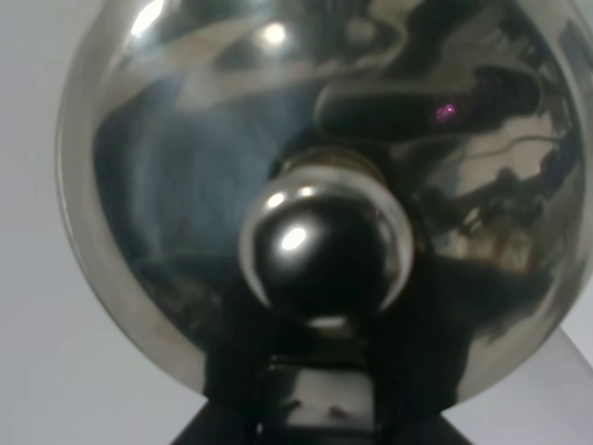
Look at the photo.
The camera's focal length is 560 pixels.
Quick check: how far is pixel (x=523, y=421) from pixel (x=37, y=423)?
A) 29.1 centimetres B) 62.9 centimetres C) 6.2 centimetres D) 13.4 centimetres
A

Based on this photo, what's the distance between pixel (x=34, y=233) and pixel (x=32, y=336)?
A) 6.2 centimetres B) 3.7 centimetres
A

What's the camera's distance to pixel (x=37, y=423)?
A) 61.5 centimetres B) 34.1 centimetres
B

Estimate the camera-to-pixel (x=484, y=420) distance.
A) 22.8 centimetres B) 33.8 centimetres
B

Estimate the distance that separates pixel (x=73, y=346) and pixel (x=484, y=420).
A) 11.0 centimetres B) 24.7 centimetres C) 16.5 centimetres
B

